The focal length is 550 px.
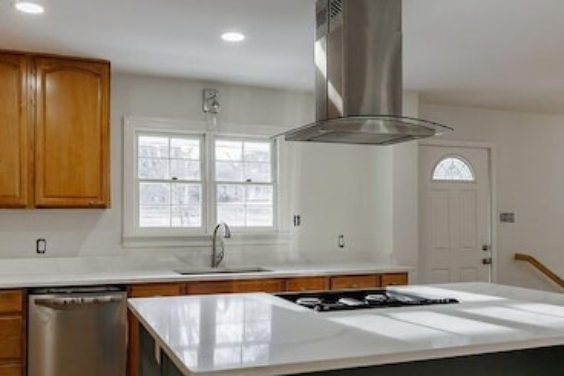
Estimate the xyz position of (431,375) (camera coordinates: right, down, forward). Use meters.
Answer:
(0.62, 0.78, 2.28)

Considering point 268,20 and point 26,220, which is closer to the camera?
point 268,20

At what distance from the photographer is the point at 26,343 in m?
3.40

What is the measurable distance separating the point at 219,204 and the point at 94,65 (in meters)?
1.49

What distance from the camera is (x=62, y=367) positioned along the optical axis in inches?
135

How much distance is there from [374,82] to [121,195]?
94.4 inches

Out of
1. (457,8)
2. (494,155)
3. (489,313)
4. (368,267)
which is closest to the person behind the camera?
(489,313)

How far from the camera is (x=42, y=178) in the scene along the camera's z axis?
150 inches

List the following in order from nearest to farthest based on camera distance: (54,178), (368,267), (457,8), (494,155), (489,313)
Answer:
(489,313) < (457,8) < (54,178) < (368,267) < (494,155)

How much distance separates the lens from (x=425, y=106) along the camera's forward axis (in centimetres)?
568

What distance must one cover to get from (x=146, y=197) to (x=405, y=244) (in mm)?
2325

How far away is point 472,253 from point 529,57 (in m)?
2.28

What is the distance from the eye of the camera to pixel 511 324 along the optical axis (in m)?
2.07

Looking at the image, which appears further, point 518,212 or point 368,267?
point 518,212

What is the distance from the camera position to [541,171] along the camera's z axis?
6.25 metres

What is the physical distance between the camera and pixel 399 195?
5.00 m

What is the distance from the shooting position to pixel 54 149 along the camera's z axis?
3868 mm

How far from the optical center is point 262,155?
4.91m

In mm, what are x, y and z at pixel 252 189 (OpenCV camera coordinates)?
(-267, 19, 4834)

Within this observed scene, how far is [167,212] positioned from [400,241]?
2.08 meters

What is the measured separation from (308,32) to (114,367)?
8.27 feet

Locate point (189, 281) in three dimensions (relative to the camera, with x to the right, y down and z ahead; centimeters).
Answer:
(-66, 66, 383)

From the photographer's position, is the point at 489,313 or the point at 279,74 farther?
the point at 279,74
